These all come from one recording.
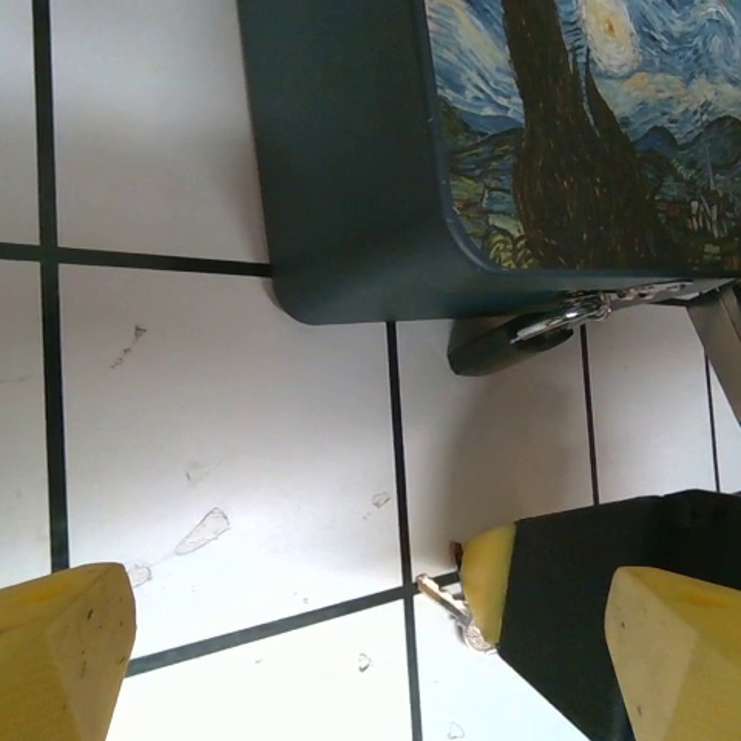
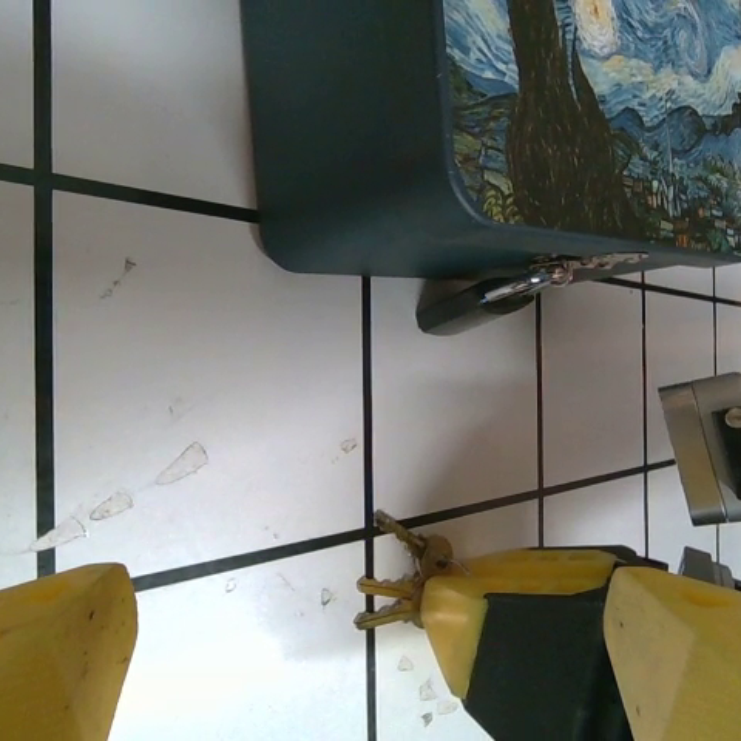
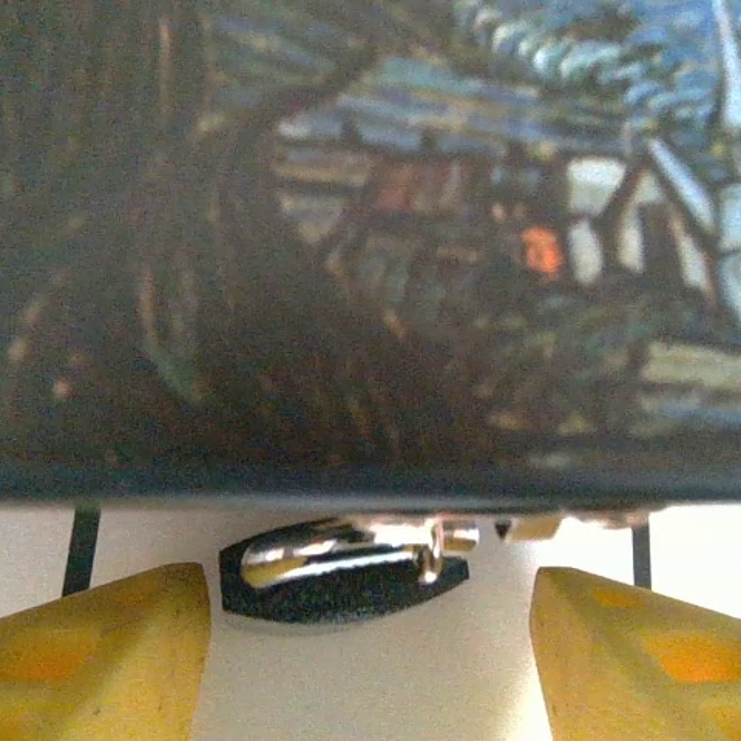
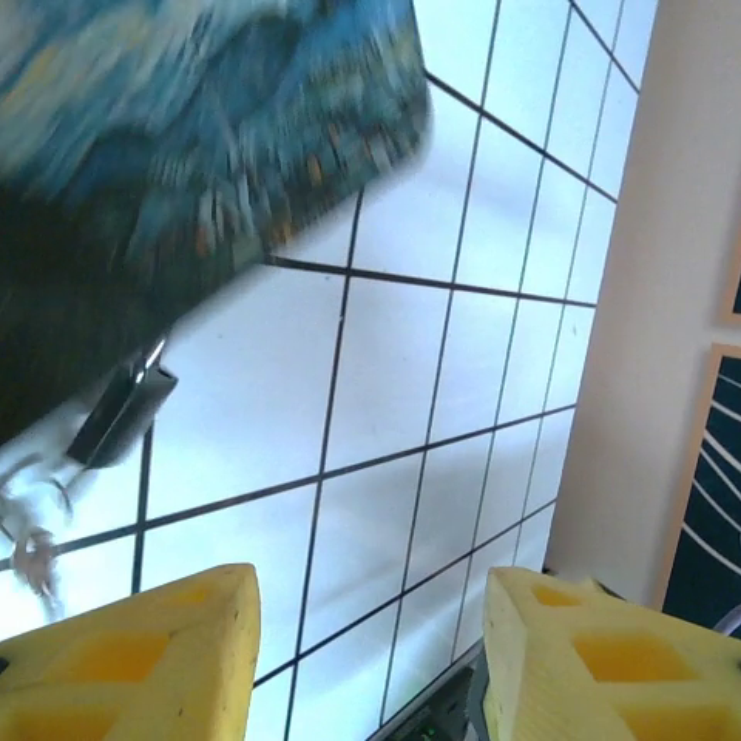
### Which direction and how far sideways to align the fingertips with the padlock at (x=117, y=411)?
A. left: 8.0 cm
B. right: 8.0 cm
A.

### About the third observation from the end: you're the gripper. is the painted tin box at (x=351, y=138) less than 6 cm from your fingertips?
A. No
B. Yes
A.

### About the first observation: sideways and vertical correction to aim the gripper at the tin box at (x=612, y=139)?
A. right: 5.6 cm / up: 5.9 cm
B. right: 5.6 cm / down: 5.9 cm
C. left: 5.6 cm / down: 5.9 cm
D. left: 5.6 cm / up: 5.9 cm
A.

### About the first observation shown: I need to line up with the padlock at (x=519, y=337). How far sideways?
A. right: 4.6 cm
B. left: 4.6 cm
A.

